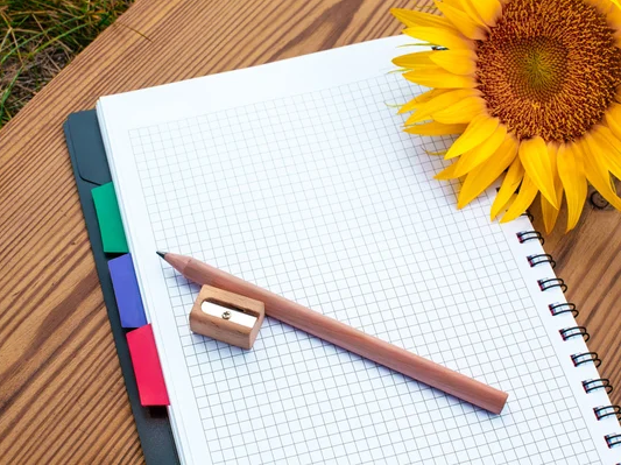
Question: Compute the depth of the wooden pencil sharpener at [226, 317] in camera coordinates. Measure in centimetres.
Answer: About 38.9cm

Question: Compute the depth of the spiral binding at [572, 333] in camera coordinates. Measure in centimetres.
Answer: About 40.7cm

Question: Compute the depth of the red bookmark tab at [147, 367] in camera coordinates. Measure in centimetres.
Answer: About 39.8cm

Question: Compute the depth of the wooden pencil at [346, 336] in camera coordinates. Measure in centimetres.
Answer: About 39.6cm

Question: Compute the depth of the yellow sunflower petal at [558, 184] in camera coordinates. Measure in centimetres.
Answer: About 41.7cm

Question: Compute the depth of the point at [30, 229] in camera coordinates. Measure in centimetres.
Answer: About 42.1cm

